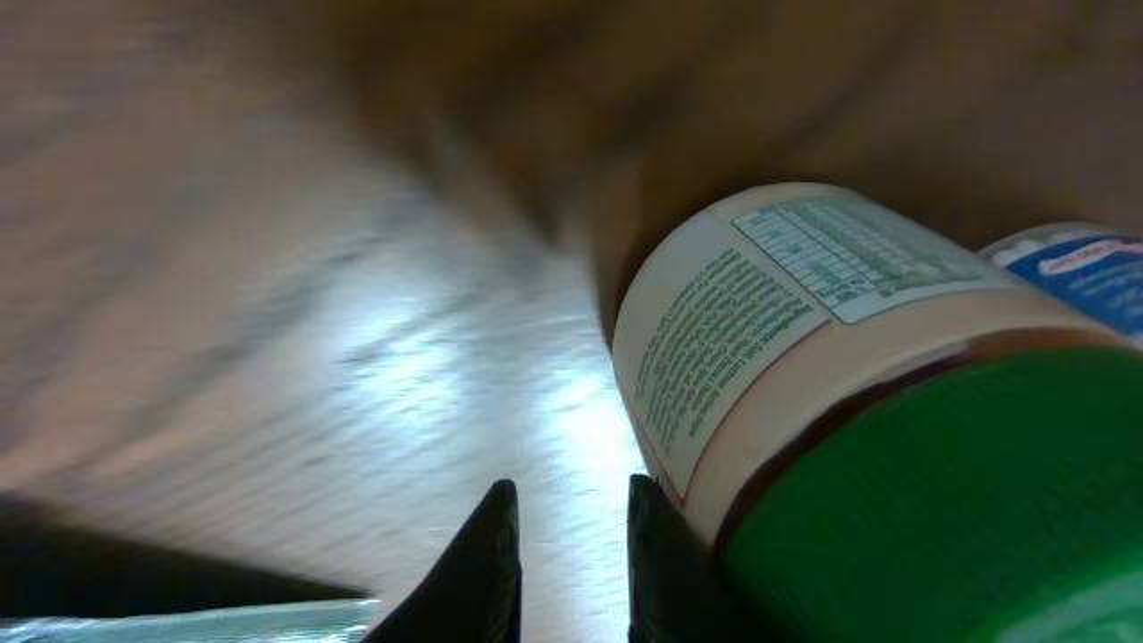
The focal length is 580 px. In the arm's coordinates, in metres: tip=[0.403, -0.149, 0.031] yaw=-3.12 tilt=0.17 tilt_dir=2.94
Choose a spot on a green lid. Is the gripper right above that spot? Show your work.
Green lid: pixel (947, 529)
Where the gripper would land: (535, 388)
Error right in the picture ≈ 0.034 m
Error up in the picture ≈ 0.028 m (measured parallel to the ground, though from here the point appears below the landing spot)
Picture right, in the arm's axes = (cos(yaw), sin(yaw)) = (cos(-3.12), sin(-3.12)) = (-1.000, -0.022)
Picture up, in the arm's axes = (-sin(yaw), cos(yaw)) = (0.022, -1.000)
Move = error right × picture right + error up × picture up = 0.034 × (-1.000, -0.022) + 0.028 × (0.022, -1.000) = (-0.033, -0.029) m
Target = tip + move = (0.403, -0.149) + (-0.033, -0.029) = (0.370, -0.178) m
Distance to move = √((-0.033)² + (-0.029)²) = 0.044 m
Lined up (within 0.02 m)? 0.044 ≥ 0.02, so no
